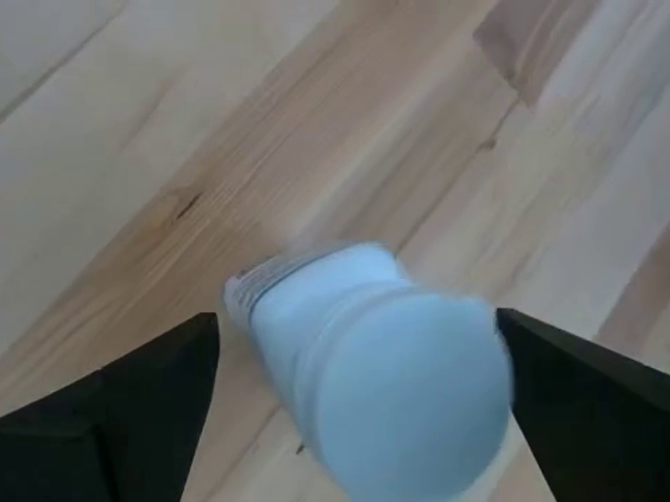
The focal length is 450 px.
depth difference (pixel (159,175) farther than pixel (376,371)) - 6.4 cm
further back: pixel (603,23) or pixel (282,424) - Pixel (603,23)
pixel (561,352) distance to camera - 8.3 cm
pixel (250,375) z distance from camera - 15.0 cm
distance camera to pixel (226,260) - 14.6 cm
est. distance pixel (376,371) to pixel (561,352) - 3.5 cm
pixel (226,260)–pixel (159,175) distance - 3.4 cm
